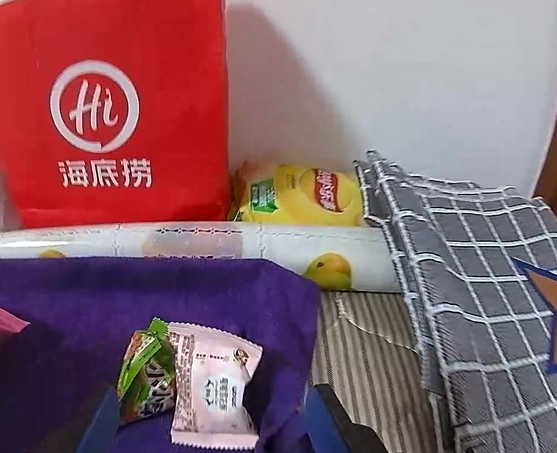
1. Quick one: depth of the yellow chips bag at (296,195)?
39.0 centimetres
2. Find the distance between the pale pink packet at (218,390) and the camera.
18.2 centimetres
3. how far away is the checked cushion at (500,312) from the camera in this shot
27.7 centimetres
4. Determine whether the fruit-print roll at (158,246) or the green packet at (146,372) is closer to the camera.
the green packet
5. Estimate how far from the lens the red paper bag at (110,108) is.
27.8 centimetres
